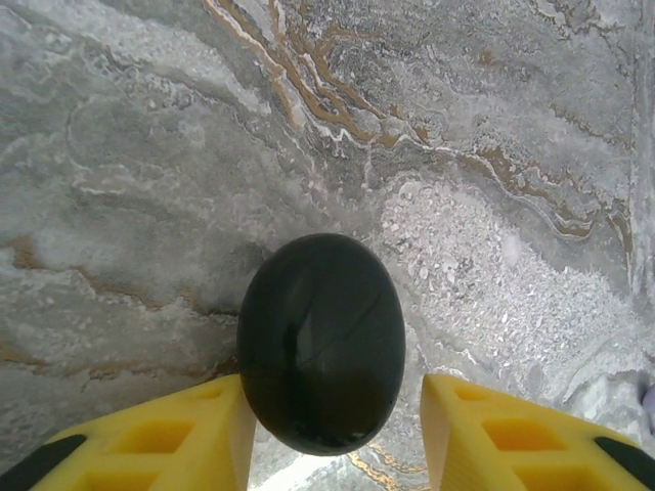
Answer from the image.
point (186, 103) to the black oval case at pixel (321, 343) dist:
0.065m
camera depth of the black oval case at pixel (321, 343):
0.077m
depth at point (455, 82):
0.146m
